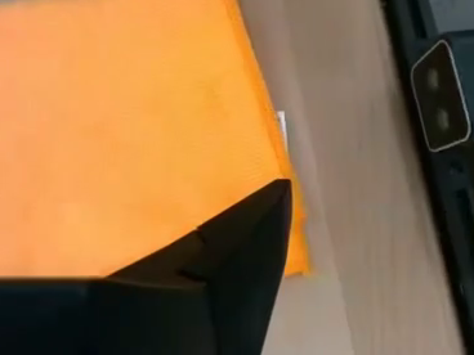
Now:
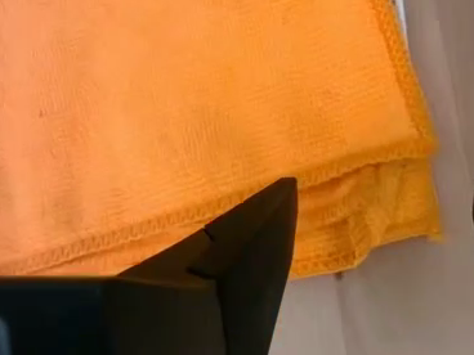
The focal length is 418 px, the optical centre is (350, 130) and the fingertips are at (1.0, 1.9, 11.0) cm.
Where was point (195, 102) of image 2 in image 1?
[137, 187]
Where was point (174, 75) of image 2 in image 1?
[120, 166]
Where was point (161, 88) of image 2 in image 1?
[109, 176]
